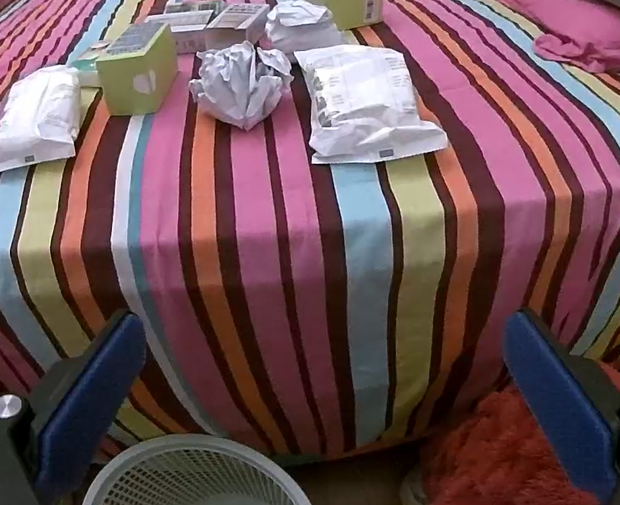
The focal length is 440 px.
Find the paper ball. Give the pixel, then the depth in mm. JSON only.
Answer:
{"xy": [240, 85], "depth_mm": 294}

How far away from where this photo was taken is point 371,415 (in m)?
0.42

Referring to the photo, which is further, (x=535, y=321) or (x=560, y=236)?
(x=560, y=236)

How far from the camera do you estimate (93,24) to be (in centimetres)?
50.4

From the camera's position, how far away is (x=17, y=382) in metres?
0.34

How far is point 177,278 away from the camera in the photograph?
277 millimetres

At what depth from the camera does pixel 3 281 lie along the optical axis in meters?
0.27

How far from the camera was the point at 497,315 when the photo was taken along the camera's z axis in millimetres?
336

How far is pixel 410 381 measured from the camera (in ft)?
1.24

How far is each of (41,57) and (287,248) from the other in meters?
0.44

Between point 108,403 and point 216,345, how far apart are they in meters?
0.23

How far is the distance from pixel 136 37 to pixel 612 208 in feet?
1.41

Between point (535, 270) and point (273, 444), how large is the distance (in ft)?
1.11

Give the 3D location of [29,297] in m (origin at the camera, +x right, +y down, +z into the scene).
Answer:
(-0.205, 0.040, 0.277)

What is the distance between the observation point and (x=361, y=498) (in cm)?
57.8

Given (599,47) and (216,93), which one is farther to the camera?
(599,47)

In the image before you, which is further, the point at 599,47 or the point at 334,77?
the point at 599,47

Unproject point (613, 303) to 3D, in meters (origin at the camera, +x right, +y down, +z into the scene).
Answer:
(0.303, 0.062, 0.367)
